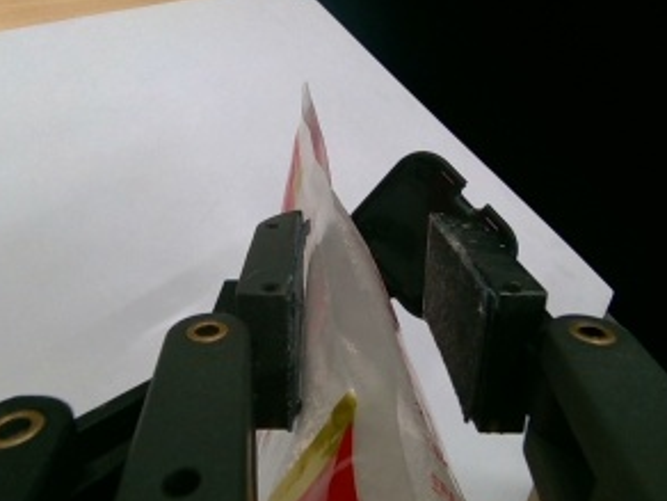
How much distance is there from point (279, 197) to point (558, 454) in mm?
337

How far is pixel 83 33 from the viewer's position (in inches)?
15.26

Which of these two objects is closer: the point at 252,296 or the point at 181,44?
the point at 252,296

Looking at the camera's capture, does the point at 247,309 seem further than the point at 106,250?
No

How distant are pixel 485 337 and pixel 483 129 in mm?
821

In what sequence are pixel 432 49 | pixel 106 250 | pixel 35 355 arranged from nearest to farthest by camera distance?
pixel 35 355
pixel 106 250
pixel 432 49

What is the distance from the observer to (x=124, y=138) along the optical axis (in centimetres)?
35.4

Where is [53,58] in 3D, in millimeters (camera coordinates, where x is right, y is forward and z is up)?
(-210, 362, 144)

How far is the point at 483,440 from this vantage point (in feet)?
1.20

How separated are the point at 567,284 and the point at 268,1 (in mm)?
431

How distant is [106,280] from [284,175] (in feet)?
0.55

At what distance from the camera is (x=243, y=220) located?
14.45 inches

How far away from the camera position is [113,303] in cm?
29.0

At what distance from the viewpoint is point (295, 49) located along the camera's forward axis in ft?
1.66

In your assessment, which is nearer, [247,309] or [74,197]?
[247,309]

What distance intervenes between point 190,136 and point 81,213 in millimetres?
111

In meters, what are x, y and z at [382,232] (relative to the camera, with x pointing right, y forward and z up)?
(0.025, 0.258, 0.010)

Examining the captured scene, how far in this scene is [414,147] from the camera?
51.0cm

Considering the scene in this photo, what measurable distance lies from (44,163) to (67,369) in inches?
5.51

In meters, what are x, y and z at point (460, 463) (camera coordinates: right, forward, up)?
(0.088, 0.348, -0.148)

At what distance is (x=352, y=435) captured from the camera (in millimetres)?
79

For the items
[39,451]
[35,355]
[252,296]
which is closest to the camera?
[39,451]

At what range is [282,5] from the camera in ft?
1.75
